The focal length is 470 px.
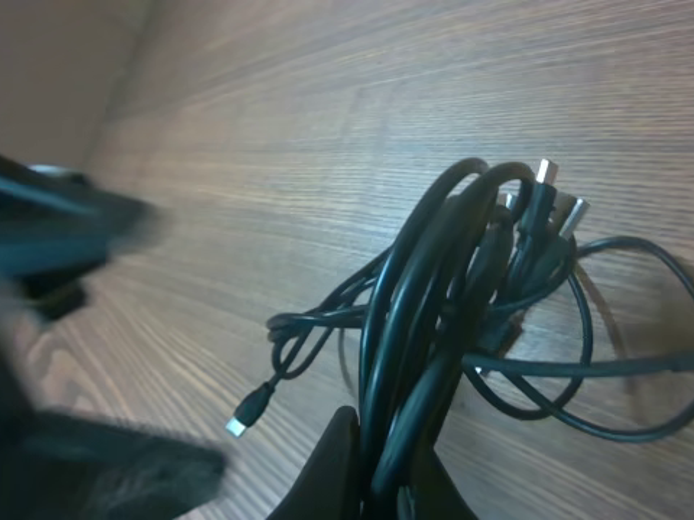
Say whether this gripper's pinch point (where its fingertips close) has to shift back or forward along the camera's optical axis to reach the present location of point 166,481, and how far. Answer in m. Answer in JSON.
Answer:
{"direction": "forward", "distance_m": 0.043}

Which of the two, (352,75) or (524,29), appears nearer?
(524,29)

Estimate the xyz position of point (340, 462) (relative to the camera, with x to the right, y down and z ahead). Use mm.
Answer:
(-1, 30, 68)

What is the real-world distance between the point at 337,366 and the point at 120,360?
296 mm

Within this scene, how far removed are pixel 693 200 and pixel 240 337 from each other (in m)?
0.29

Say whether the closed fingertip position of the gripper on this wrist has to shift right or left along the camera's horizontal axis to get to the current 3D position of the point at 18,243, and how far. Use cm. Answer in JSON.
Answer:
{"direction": "left", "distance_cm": 6.7}

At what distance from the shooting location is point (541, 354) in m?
0.19

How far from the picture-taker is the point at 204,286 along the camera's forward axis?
15.86 inches

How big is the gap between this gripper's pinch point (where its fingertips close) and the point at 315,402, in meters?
0.19

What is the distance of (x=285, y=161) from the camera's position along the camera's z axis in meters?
0.38

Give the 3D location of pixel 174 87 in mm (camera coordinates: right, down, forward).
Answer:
(-216, -218, 603)

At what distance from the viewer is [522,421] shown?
0.19 metres

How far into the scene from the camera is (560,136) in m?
0.22

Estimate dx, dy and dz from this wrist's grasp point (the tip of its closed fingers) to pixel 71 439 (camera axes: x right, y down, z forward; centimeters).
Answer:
(-9.3, 2.3, 5.9)

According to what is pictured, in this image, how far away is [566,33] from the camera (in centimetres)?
23.3

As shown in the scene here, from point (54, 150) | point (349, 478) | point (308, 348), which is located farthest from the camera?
point (54, 150)

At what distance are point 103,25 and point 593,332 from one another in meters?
0.86

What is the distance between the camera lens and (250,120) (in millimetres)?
437

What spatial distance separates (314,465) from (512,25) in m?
0.27

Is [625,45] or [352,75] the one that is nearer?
[625,45]

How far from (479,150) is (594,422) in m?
0.14

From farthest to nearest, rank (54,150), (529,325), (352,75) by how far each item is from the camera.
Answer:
1. (54,150)
2. (352,75)
3. (529,325)

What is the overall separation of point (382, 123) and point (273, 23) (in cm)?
23.2

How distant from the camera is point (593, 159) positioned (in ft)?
0.67

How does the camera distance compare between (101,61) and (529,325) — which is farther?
(101,61)

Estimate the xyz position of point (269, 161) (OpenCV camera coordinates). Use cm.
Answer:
(-6.3, -8.2, 39.2)

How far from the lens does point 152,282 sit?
475 mm
